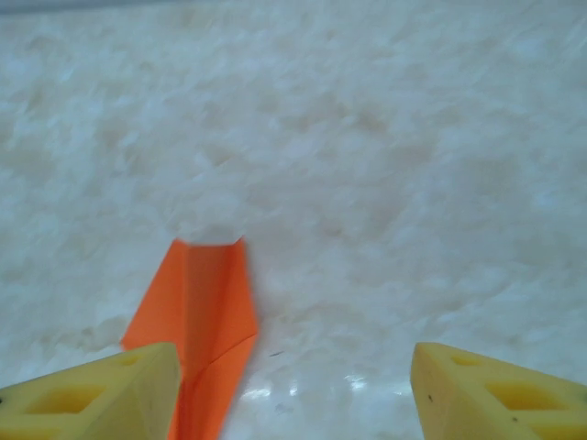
Distance of the spot at (181, 274) from the lens? Measure in inches.
12.4 inches.
Camera distance of the paper plane @ (197, 321)? Measure in inches.
11.8 inches.
How much distance separates the camera from the spot at (207, 253)? Measure in inches.
12.6 inches.
which one is more distant the spot at (468, 376) or the spot at (438, 27)
The spot at (438, 27).
For this image, determine the depth of the spot at (461, 49). Measure in inches.
16.6 inches.
How far is the spot at (382, 263) from where the picture was taken? Measure in inches.
12.5 inches.
If I'm looking through this camera, how far away is the spot at (182, 396)? Measure in inches.
10.7 inches.
